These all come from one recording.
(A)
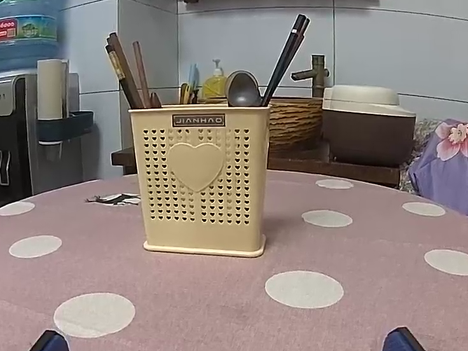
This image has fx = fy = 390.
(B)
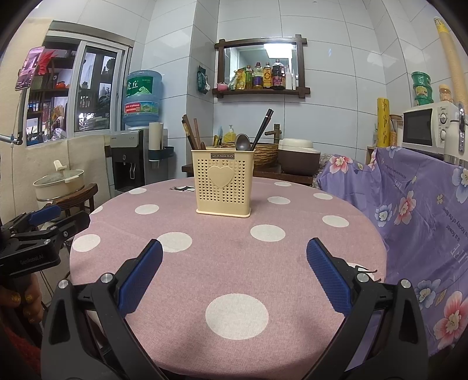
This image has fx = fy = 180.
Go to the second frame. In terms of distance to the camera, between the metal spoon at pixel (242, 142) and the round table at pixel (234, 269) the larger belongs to the metal spoon.
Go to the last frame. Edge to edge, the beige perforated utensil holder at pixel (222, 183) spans 13.1 centimeters.
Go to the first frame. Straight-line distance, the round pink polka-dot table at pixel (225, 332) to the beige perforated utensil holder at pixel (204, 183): 16.4 centimeters.
